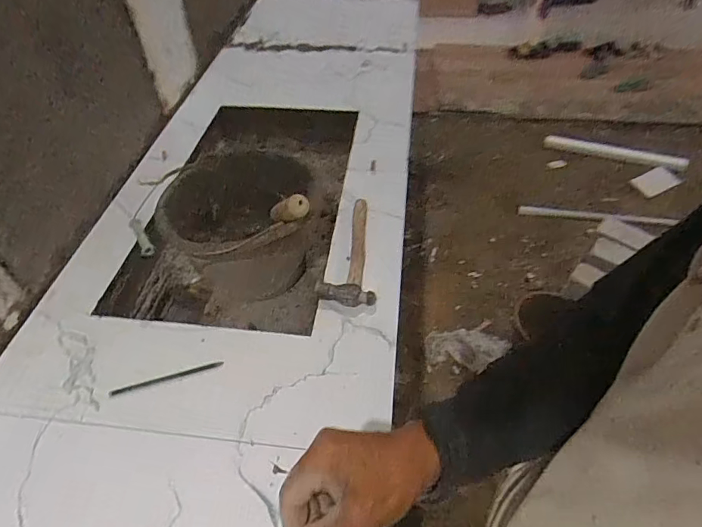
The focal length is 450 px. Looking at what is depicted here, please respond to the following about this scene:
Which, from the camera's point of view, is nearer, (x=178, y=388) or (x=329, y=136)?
(x=178, y=388)

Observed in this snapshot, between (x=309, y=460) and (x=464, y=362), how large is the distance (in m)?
1.246

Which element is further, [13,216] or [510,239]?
[510,239]

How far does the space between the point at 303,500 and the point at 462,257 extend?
1.601 m

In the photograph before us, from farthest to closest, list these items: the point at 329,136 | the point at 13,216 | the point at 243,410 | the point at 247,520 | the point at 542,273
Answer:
the point at 542,273 > the point at 329,136 > the point at 13,216 > the point at 243,410 > the point at 247,520

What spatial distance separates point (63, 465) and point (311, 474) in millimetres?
433

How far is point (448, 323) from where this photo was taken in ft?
5.572

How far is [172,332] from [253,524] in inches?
12.62

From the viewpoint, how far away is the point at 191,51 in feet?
4.171

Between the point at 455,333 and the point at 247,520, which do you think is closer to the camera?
the point at 247,520

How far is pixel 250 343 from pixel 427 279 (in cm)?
119.7

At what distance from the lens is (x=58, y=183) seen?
815 mm

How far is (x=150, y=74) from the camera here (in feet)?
3.324

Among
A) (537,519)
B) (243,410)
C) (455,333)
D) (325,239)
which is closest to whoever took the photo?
(537,519)

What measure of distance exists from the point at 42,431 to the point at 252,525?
325 millimetres

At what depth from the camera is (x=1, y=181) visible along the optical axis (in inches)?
27.01

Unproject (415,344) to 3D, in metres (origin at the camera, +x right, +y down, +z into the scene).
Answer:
(0.238, 0.297, 1.653)

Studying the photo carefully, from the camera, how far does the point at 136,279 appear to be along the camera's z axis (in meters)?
0.838

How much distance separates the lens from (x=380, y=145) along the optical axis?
110.7cm

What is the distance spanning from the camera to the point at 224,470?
570 mm

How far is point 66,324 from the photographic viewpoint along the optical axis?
0.726 meters

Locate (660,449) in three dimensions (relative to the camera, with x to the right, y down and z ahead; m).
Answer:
(0.169, 0.102, 0.246)

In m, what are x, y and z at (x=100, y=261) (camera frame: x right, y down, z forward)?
(-0.445, -0.003, 0.798)
